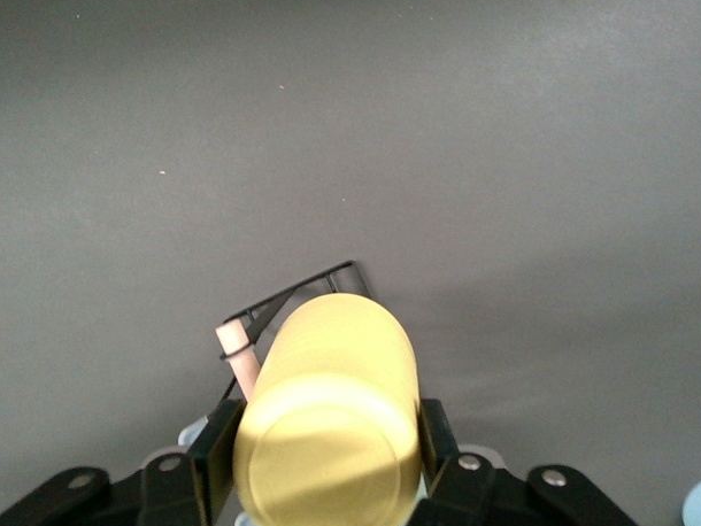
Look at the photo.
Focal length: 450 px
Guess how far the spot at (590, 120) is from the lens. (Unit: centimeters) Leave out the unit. 39
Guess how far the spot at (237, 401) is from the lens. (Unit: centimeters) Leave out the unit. 16
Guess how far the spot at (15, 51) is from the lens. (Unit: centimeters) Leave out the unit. 39
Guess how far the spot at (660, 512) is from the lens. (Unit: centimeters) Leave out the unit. 42
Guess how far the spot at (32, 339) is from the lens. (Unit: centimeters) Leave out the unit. 41
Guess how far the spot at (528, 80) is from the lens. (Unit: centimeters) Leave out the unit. 39
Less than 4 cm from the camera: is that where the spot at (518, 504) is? no
